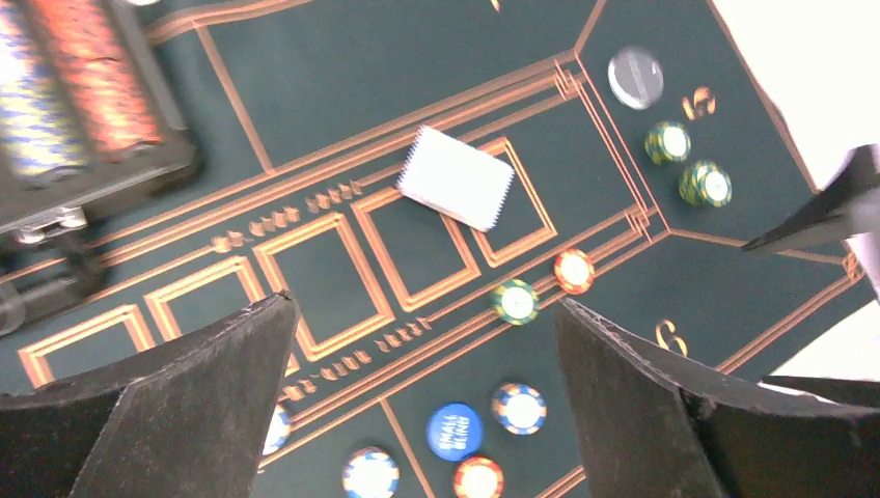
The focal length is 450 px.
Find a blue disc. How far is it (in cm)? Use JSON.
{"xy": [454, 424], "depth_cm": 39.5}
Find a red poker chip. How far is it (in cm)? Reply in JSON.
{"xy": [573, 267], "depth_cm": 43.8}
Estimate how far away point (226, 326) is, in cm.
11.0
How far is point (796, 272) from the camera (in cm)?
50.7
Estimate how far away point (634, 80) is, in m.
0.490
